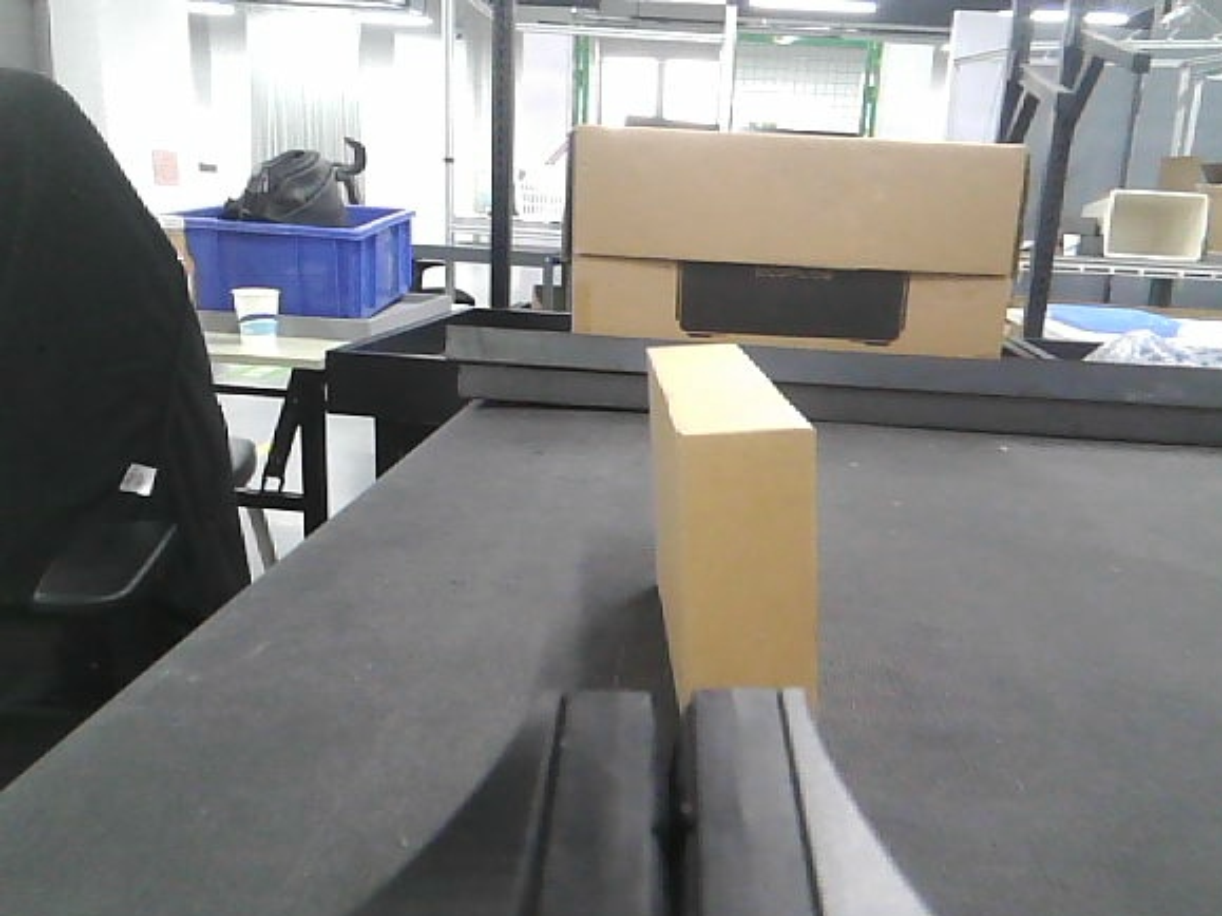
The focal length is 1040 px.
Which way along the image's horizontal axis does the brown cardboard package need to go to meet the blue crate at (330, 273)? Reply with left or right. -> left
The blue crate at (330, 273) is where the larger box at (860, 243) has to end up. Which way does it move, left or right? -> left
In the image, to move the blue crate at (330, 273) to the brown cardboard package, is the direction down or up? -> down
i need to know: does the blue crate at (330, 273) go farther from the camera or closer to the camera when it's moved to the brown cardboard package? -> closer
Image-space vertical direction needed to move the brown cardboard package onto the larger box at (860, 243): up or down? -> up
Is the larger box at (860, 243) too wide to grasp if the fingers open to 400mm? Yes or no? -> no
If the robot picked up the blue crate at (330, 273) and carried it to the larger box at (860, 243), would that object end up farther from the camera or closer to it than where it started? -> closer
